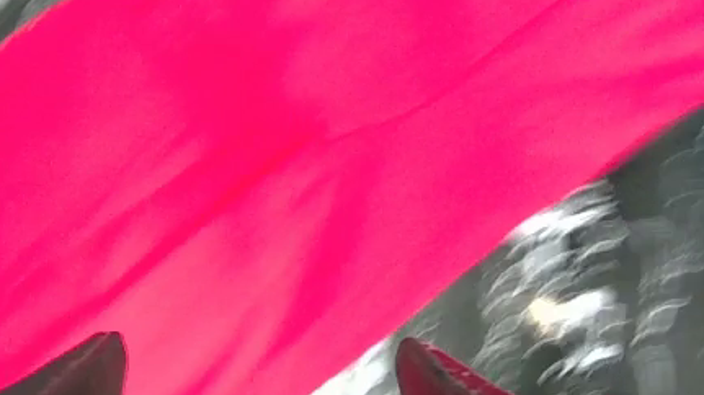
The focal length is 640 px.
Question: How deep is the red cloth near <278, 126> relative to the fingertips, in the gripper's pointing direction in centimeters?
Answer: 17.0 centimeters

Question: Lateral shift needed to align the end effector with the red cloth near <278, 126> in centimeters?
Answer: right: 0.5 centimeters

